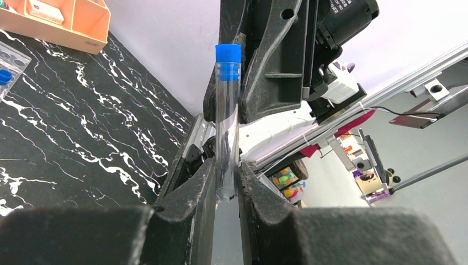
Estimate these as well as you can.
Forward gap along the tool axis between gripper tips and the blue cap located at column 228, row 51?
2.0 cm
Are the gripper and the blue cap located at column 228, row 51 aligned to within 2.8 cm?
(1) Yes
(2) No
(2) No
